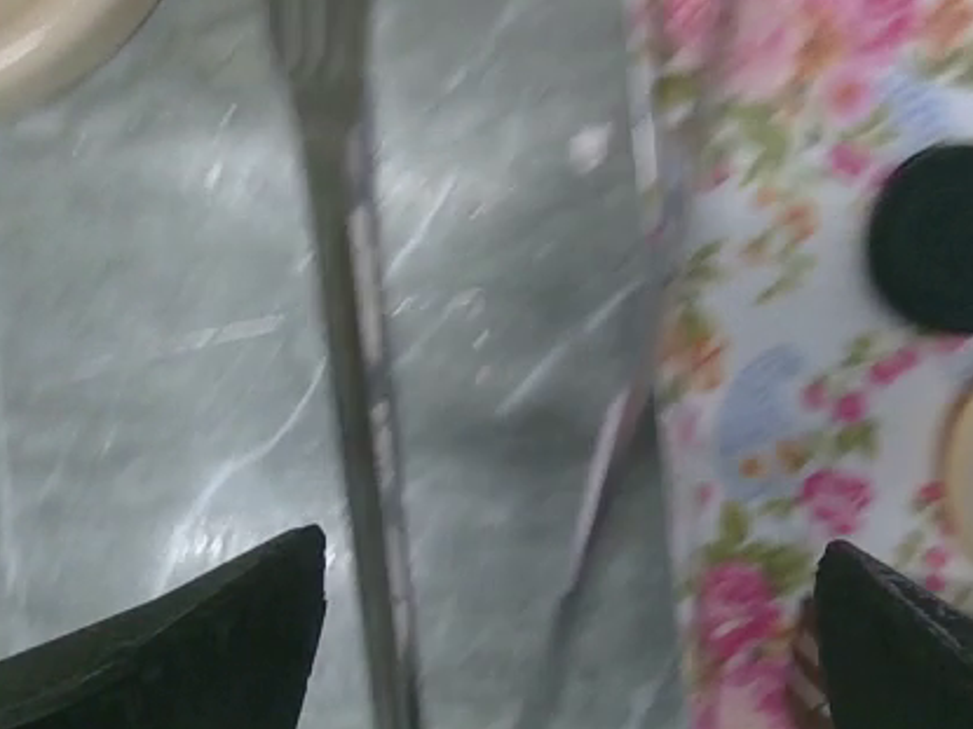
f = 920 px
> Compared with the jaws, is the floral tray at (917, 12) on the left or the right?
right
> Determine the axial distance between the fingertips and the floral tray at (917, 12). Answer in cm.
13.7
